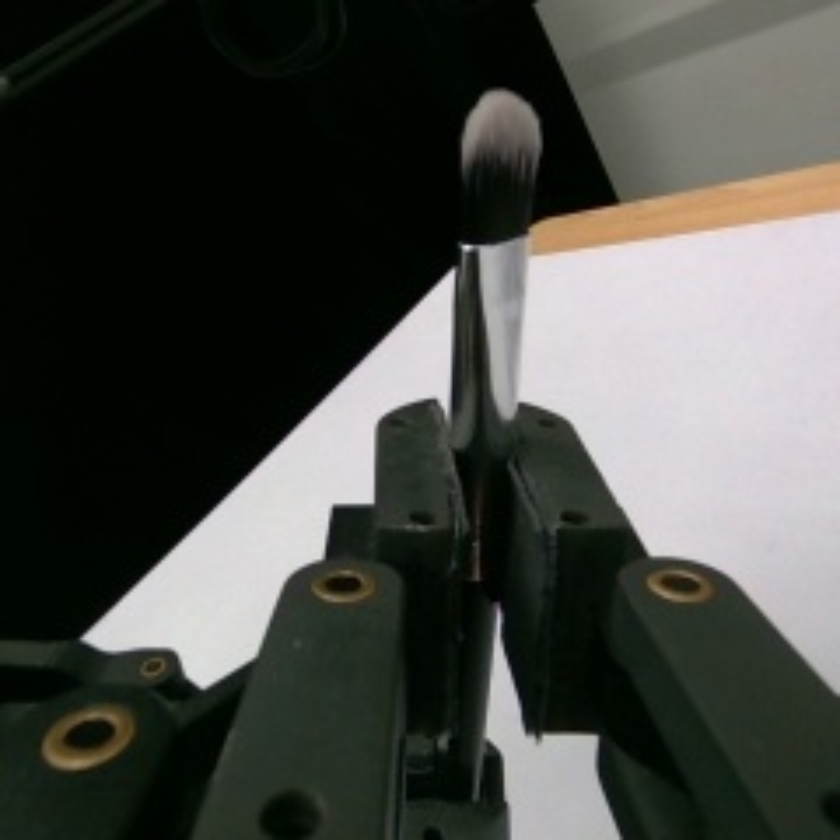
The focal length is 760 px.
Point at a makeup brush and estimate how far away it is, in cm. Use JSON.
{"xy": [502, 131], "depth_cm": 7.8}
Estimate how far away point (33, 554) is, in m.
1.127
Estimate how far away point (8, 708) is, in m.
0.137
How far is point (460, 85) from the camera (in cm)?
148.7
